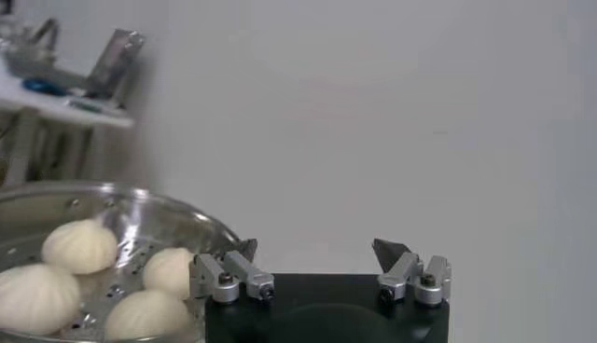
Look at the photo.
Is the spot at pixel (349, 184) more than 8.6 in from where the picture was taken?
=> Yep.
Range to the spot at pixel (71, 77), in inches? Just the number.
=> 35.3
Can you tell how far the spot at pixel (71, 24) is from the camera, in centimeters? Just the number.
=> 128.8
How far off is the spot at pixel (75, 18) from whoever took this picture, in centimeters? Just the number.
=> 127.9
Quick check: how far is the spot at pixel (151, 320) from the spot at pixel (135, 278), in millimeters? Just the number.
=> 124
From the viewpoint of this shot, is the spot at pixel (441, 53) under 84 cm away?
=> Yep.
